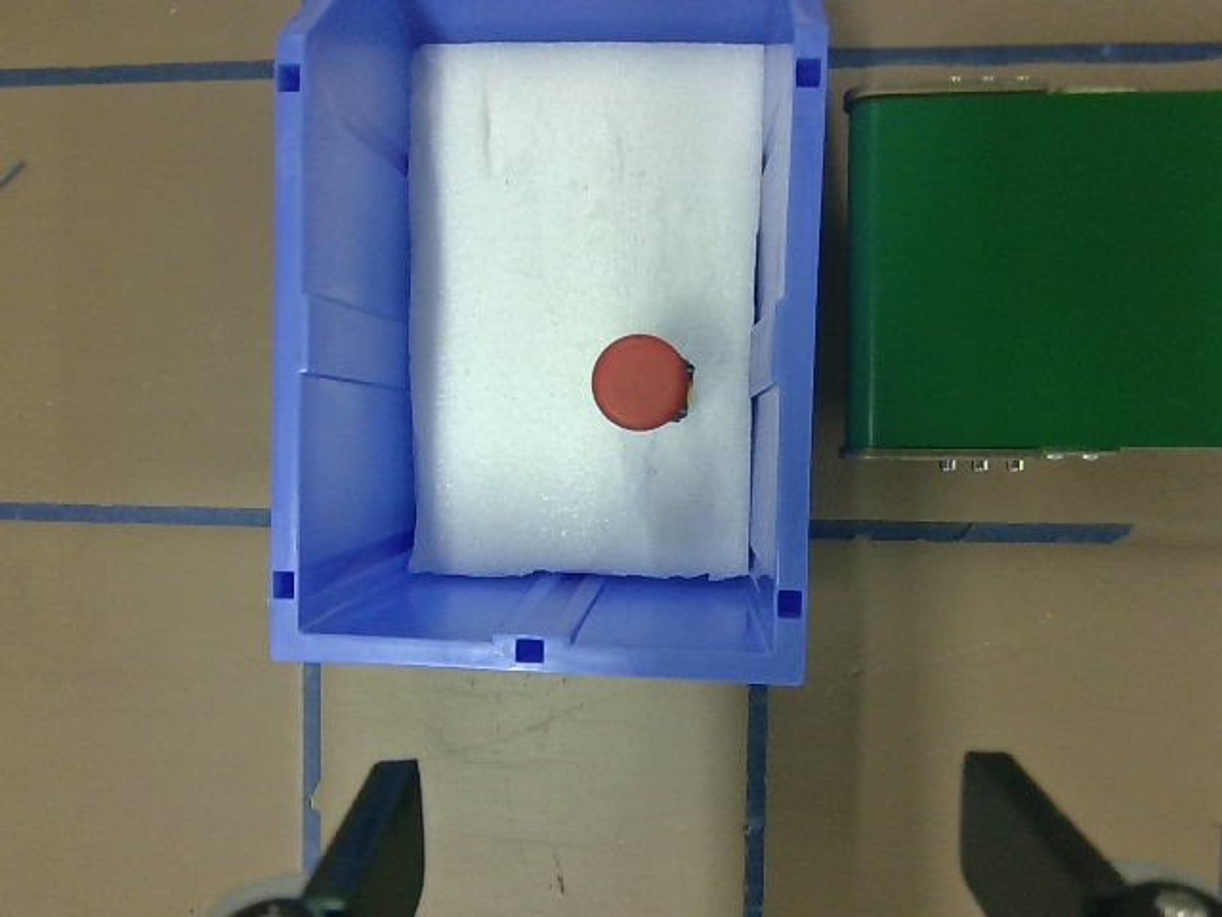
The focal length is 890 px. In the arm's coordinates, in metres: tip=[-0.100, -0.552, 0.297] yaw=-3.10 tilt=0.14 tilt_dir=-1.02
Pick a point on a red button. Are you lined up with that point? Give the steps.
Red button: at (642, 377)
Going straight down, the gripper lands at: (685, 591)
Offset right in the picture: about -0.015 m
Offset up in the picture: about 0.093 m
Picture right, in the arm's axes = (cos(yaw), sin(yaw)) = (cos(-3.10), sin(-3.10)) = (-0.999, -0.042)
Picture up, in the arm's axes = (-sin(yaw), cos(yaw)) = (0.042, -0.999)
Move = offset right * picture right + offset up * picture up = -0.015 * (-0.999, -0.042) + 0.093 * (0.042, -0.999) = (0.019, -0.092) m
Target = tip + move = (-0.100, -0.552) + (0.019, -0.092) = (-0.081, -0.644) m
Distance to move = sqrt(0.019^2 + (-0.092)^2) = 0.094 m
Lined up (within 0.02 m)? 0.094 >= 0.02, so no
